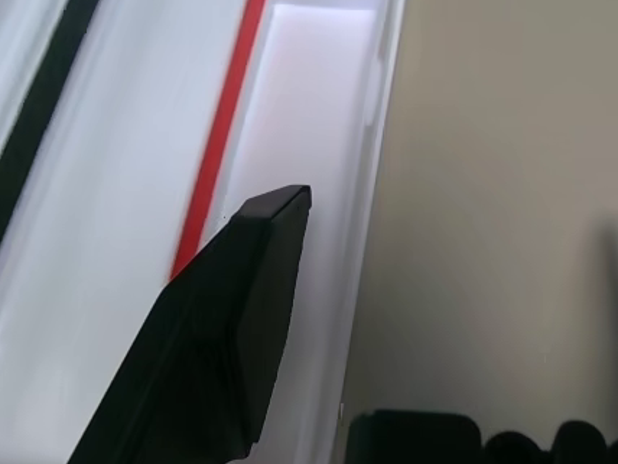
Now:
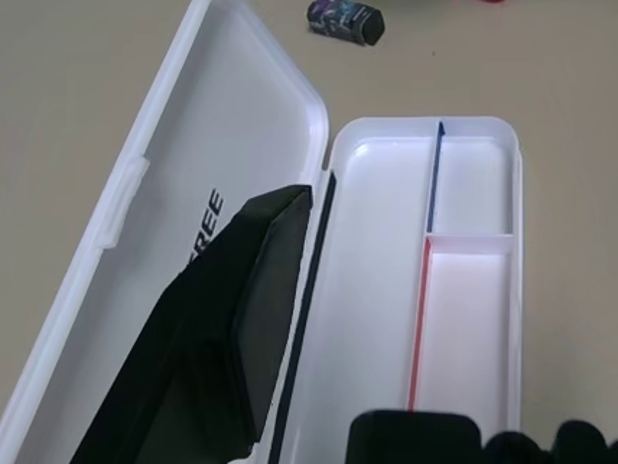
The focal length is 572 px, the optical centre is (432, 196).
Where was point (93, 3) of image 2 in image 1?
out of view
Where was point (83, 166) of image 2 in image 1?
out of view
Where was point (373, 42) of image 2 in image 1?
out of view
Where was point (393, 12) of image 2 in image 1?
out of view
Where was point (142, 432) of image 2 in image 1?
on the gripper
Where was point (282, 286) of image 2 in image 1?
on the gripper
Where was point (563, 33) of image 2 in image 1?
out of view
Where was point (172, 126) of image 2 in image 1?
out of view
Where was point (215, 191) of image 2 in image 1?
out of view
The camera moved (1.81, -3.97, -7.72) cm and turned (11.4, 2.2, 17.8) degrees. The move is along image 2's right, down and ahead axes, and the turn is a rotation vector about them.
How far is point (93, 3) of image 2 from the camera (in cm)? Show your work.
Same point in image 1: out of view, so can't triangulate
Estimated depth ≈ 37.8 cm
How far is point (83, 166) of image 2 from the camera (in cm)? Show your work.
Same point in image 1: out of view, so can't triangulate
Estimated depth ≈ 29.9 cm
